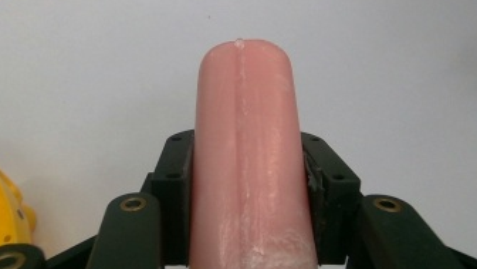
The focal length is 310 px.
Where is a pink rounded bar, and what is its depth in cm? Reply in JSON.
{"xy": [253, 255], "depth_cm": 7.5}
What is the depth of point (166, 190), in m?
0.08
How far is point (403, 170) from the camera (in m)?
0.25
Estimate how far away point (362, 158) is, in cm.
24.9
